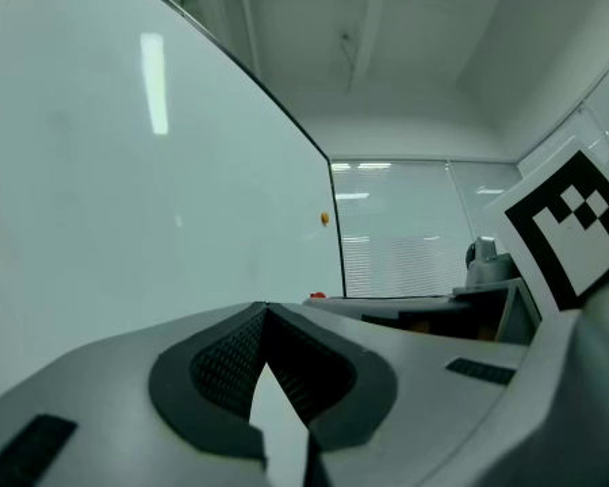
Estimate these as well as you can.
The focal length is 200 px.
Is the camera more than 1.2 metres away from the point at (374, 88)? Yes.
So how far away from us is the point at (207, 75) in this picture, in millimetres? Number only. 210
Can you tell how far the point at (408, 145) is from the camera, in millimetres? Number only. 1879
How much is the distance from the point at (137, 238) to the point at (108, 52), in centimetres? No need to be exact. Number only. 20
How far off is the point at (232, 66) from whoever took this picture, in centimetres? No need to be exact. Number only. 26
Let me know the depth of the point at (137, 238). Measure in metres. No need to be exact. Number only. 0.13
